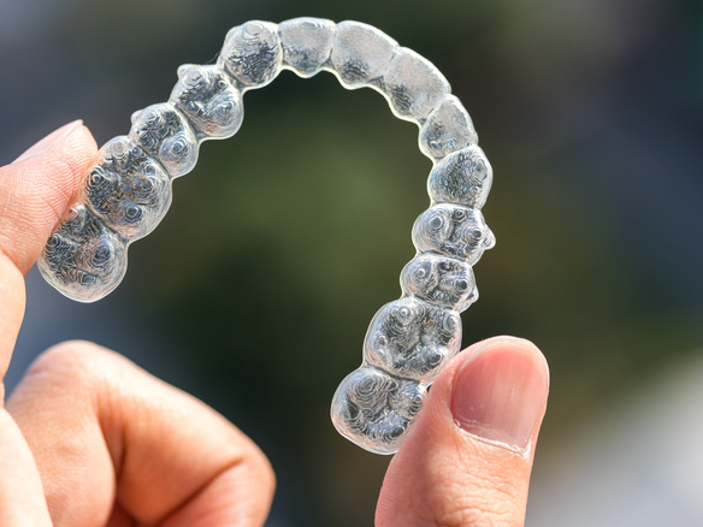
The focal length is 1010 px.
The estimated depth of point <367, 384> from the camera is 0.13 m.
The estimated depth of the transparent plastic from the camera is 0.13 m.
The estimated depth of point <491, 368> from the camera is 0.12 m.
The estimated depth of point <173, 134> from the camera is 0.13 m.
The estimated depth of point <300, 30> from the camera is 0.14 m.
